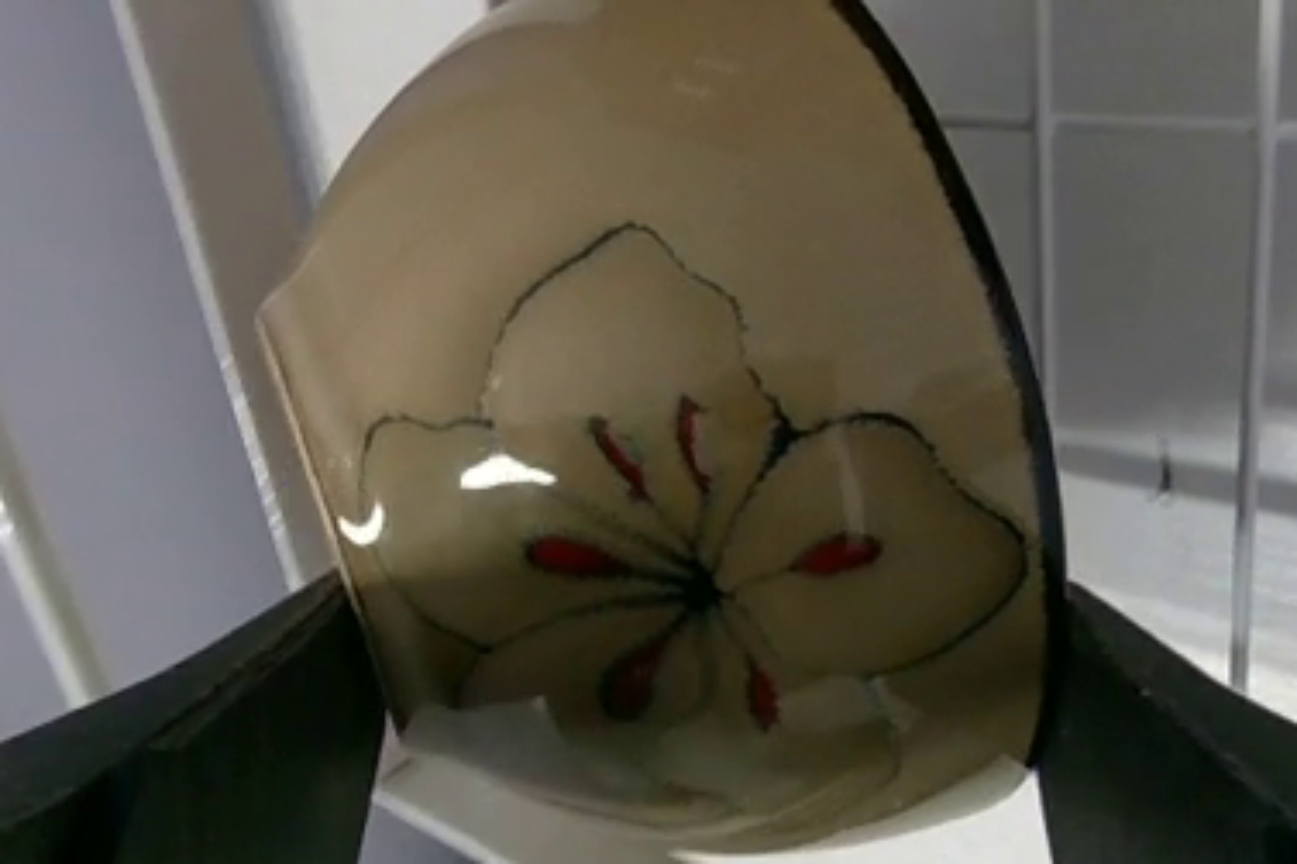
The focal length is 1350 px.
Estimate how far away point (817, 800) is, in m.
0.123
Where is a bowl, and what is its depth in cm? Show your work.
Position in the image: (645, 332)
Opposite edges: (334, 534), (1011, 304)
Span in pixels = sqrt((1011 - 334)^2 + (534 - 304)^2) = 715 px
True span ≈ 6.5 cm
Depth = focal length * true span / span in pixels = 1350 * 6.5 / 715 = 12.3 cm
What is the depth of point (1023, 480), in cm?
11.6
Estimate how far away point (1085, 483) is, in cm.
23.1
